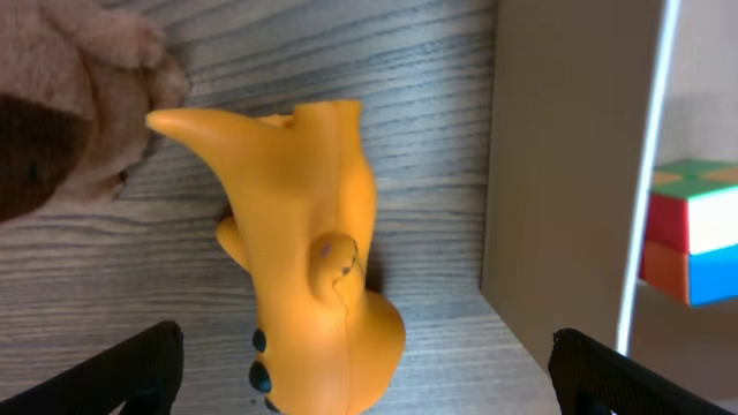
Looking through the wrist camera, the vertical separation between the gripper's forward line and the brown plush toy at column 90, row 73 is 0.059 m up.
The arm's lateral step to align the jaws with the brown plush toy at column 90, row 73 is 0.092 m left.
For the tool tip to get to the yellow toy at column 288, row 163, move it 0.027 m left, 0.029 m up and 0.053 m forward.
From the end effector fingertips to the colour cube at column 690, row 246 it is 0.151 m.
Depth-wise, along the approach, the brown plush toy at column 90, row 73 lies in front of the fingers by 0.059 m.
